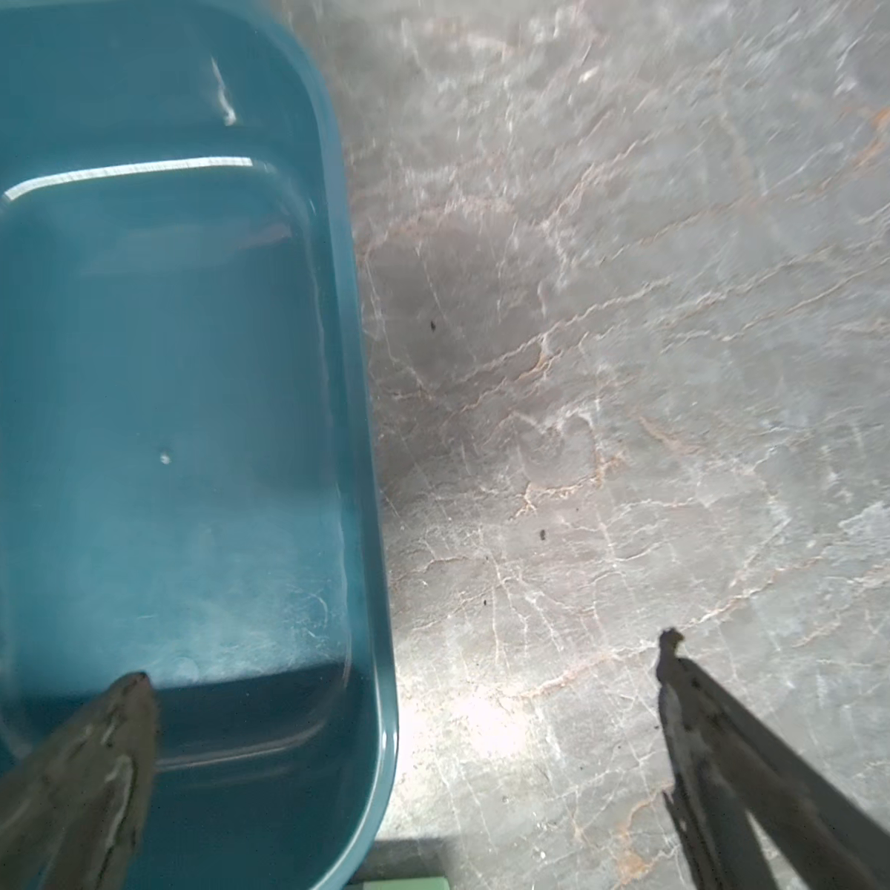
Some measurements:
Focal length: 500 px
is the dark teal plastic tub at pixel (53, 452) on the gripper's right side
no
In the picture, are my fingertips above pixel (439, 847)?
Yes.
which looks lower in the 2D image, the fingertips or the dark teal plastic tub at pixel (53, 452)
In the 2D image, the fingertips appear lower than the dark teal plastic tub at pixel (53, 452).
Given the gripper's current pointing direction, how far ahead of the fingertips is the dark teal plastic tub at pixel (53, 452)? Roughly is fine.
The approach-axis offset between the TCP and the dark teal plastic tub at pixel (53, 452) is 11 centimetres.
